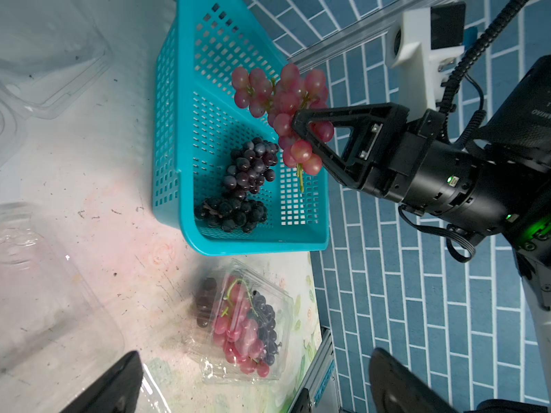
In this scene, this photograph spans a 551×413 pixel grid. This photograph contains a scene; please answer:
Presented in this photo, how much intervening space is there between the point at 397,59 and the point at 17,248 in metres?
0.334

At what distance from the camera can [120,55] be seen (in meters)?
0.242

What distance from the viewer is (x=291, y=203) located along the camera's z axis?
0.494 metres

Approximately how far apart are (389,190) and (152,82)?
0.280 meters

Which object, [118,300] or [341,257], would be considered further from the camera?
[341,257]

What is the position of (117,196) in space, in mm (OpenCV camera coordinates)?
(-163, -9, 226)

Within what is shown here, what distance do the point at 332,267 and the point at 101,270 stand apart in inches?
24.06

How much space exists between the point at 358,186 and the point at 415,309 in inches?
22.46

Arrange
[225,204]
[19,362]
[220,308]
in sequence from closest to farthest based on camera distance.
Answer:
[19,362] < [220,308] < [225,204]

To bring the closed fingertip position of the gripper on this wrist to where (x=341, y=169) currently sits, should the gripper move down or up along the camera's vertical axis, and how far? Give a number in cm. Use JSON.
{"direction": "up", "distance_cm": 8.3}

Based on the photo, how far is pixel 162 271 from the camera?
0.262 m

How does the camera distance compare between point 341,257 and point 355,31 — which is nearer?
point 355,31

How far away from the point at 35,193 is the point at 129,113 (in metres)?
0.116

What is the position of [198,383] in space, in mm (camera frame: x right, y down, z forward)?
(-104, 225, 292)

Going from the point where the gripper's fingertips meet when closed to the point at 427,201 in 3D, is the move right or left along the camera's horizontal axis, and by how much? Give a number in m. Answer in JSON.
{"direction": "right", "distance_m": 0.125}

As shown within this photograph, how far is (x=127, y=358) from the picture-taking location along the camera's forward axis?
0.078 m

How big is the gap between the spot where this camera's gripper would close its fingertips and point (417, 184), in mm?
161

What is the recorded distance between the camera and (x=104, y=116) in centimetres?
22.2

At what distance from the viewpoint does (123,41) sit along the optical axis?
24.7cm

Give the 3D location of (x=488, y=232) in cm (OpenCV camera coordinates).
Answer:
(16.7, 2.0, 19.7)

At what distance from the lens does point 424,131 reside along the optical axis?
0.174 m

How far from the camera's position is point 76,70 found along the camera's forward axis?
0.676ft

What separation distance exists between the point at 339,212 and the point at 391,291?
238mm

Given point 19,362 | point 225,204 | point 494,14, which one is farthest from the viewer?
point 494,14

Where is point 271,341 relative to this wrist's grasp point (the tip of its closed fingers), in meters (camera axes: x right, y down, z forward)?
(0.002, 0.129, 0.234)

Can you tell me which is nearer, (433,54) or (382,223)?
(433,54)

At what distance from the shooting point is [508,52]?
0.471m
